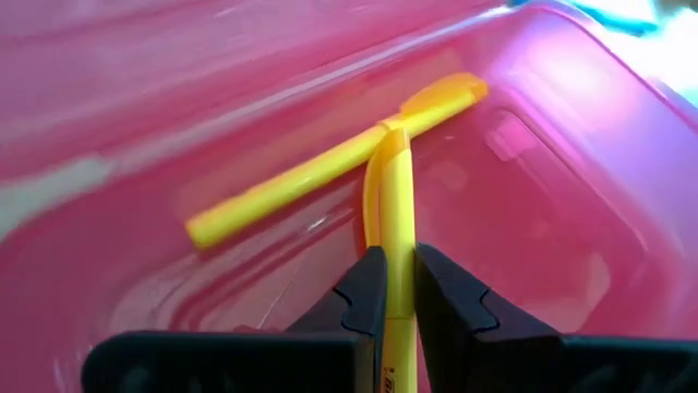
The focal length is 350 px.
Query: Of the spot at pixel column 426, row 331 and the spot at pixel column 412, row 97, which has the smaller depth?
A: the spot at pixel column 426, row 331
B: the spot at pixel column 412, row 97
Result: A
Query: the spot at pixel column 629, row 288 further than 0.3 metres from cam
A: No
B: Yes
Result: A
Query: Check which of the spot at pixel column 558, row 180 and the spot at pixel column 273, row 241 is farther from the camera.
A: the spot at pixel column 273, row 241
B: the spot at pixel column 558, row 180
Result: B
